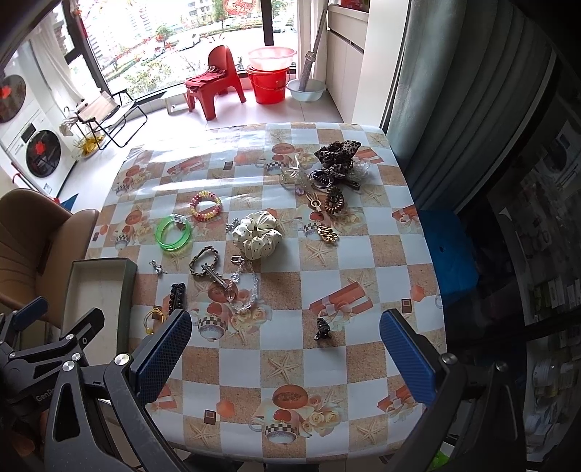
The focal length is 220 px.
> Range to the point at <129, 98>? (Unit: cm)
The depth is 143.6 cm.
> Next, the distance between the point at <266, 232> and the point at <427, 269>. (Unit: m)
My estimate is 0.311 m.
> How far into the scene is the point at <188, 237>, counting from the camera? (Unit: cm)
The depth is 40.6 cm.
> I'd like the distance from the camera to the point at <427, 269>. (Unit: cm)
Roughly 36.1 cm.
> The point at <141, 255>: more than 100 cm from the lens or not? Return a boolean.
false
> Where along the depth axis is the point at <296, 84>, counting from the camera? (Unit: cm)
Its depth is about 150.4 cm.
